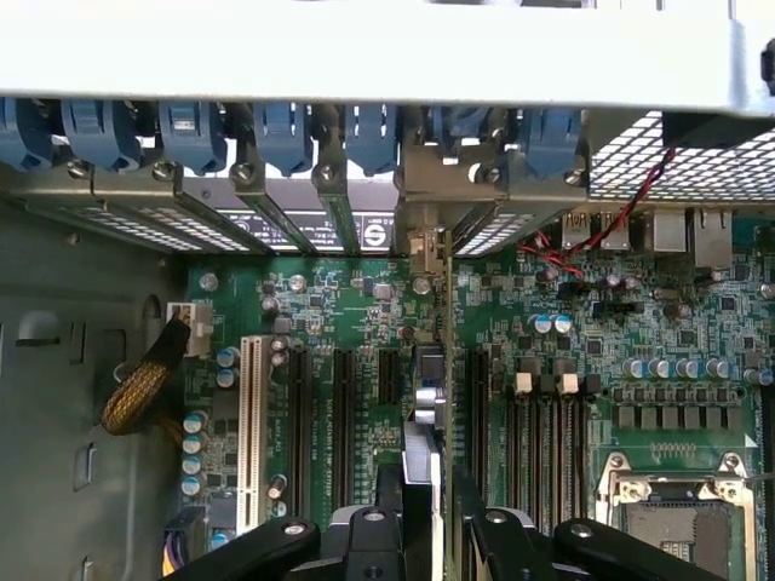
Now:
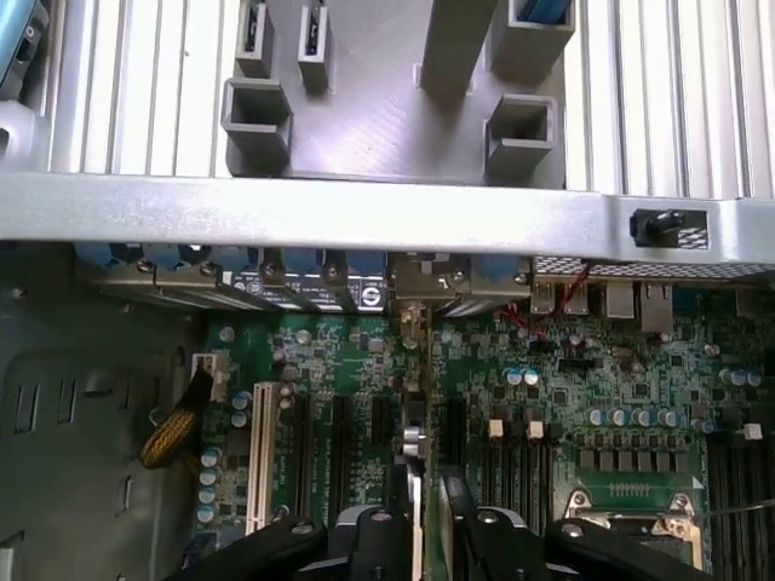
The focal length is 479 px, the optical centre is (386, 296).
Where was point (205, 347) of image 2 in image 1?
[184, 298]
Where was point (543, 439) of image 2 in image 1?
[577, 395]
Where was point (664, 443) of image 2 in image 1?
[713, 397]
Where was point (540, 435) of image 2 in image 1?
[575, 389]
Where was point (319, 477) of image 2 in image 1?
[319, 442]
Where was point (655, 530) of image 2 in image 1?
[703, 494]
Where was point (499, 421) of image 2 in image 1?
[527, 375]
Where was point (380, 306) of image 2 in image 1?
[386, 246]
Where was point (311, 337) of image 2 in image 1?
[307, 283]
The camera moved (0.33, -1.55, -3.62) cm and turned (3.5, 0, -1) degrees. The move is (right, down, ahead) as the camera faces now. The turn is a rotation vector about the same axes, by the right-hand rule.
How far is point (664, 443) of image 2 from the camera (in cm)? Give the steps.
Same point in image 1: (713, 397)
Lens distortion: small
With the camera's turn undone = (713, 397) rotated by (-3.5, 0, 1) degrees = (716, 434)
Disparity in x = 716 - 664 = 52 px
Pixels from centre = 716 - 386 = 330 px
Depth = (focal length * move right - pixels from centre * move ahead) / disparity = (479 * 0.33 - 330 * (-3.62)) / 52 = (158.07 - (-1194.6)) / 52 = 1352.67 / 52 = 26.0 cm
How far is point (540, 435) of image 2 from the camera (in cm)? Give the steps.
Same point in image 1: (575, 389)
Lens distortion: small
With the camera's turn undone = (575, 389) rotated by (-3.5, 0, 1) degrees = (576, 423)
Disparity in x = 576 - 540 = 36 px
Pixels from centre = 576 - 386 = 190 px
Depth = (focal length * move right - pixels from centre * move ahead) / disparity = (479 * 0.33 - 190 * (-3.62)) / 36 = (158.07 - (-687.8)) / 36 = 845.87 / 36 = 23.5 cm
